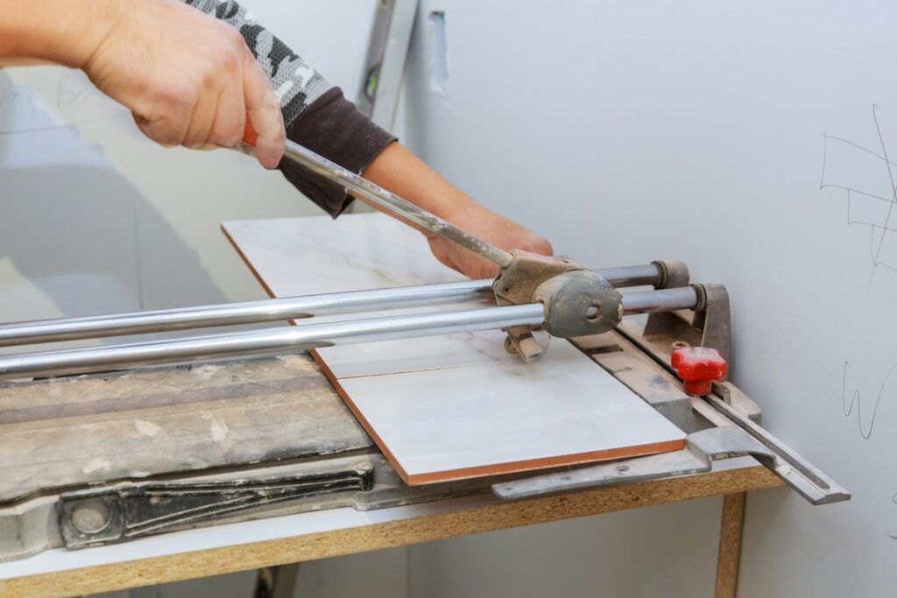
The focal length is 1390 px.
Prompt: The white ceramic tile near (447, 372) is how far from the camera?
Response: I'd estimate 118.5 cm.

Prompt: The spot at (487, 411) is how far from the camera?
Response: I'd estimate 110.5 cm.

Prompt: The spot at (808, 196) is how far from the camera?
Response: I'd estimate 112.8 cm.

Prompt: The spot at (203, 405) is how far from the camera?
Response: I'd estimate 113.2 cm.

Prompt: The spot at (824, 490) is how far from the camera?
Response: I'd estimate 103.3 cm.

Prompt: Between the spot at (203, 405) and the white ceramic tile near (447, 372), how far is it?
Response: roughly 20.7 cm

